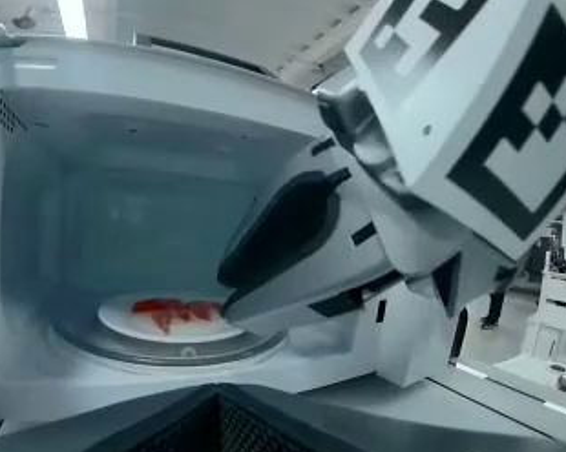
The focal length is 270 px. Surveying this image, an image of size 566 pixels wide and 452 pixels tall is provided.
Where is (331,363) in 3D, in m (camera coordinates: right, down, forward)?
(0.047, 0.122, 0.233)

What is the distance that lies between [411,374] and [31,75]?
1.271 feet

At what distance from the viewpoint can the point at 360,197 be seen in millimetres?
121

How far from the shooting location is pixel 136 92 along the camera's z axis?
14.0 centimetres

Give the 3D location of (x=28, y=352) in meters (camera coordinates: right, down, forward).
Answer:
(-0.175, 0.088, 0.128)

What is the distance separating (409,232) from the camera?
0.340ft

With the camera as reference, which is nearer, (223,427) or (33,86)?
(223,427)

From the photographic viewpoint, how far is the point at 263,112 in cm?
18.8

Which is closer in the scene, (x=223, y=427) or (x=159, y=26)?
(x=223, y=427)

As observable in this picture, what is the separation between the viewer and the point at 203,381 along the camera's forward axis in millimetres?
173

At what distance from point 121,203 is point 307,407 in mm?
362

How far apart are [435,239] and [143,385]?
0.185m

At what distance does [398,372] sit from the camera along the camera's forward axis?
25.2 cm

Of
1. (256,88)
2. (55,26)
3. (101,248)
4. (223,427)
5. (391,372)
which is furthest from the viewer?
(55,26)

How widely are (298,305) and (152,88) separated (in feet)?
0.488

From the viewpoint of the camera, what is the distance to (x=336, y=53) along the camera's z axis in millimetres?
2422

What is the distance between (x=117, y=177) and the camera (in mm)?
333

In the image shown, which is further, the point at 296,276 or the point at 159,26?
the point at 159,26

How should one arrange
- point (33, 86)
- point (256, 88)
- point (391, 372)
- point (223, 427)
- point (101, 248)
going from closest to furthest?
point (223, 427) → point (33, 86) → point (256, 88) → point (391, 372) → point (101, 248)

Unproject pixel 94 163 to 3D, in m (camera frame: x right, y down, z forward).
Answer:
(-0.226, -0.083, 0.284)

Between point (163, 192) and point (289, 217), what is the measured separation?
27.7 cm

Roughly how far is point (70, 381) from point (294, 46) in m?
3.078

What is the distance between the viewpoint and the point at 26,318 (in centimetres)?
15.9
